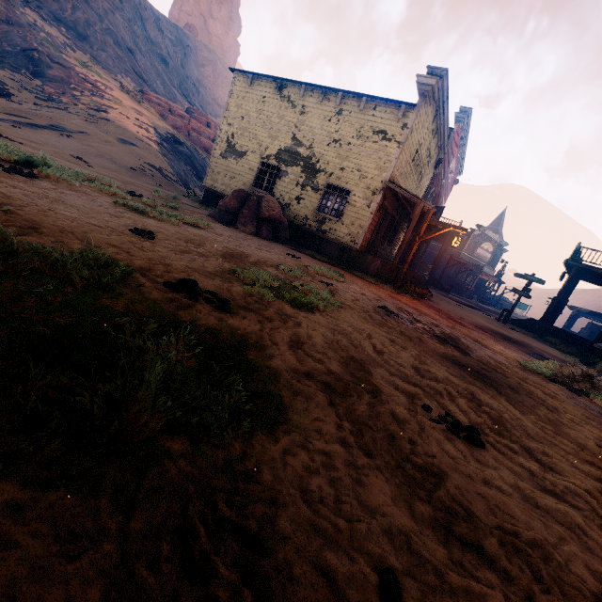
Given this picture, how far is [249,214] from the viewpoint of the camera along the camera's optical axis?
41.3 feet

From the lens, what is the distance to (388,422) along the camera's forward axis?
2.41 meters

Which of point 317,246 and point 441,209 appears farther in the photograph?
point 441,209

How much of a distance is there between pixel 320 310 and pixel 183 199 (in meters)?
13.9

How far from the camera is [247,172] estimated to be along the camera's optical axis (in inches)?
633

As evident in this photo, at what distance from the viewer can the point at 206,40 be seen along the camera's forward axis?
79188 millimetres

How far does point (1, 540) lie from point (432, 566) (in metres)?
1.65

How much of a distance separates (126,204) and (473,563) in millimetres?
8833

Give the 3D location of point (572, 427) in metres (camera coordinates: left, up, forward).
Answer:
(-3.72, -1.73, 4.12)

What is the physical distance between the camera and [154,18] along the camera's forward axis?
5403 centimetres

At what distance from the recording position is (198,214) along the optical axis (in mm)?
11898

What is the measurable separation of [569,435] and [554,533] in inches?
104

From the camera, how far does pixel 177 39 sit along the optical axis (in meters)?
58.9

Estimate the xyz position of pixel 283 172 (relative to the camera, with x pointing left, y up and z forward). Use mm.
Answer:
(878, 6475, 15180)

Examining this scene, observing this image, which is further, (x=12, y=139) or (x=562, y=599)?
(x=12, y=139)

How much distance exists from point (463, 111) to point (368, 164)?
14.6 m

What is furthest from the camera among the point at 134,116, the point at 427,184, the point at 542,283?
the point at 134,116

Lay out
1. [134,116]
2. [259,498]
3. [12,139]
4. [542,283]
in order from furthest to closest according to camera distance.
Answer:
[134,116] > [542,283] > [12,139] > [259,498]

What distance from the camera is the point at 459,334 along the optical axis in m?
8.39

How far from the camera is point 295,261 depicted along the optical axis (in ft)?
31.7

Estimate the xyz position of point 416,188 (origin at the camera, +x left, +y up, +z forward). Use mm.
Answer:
(-7148, 6973, 18672)

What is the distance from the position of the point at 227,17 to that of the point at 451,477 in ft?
364

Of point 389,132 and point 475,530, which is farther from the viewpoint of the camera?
point 389,132
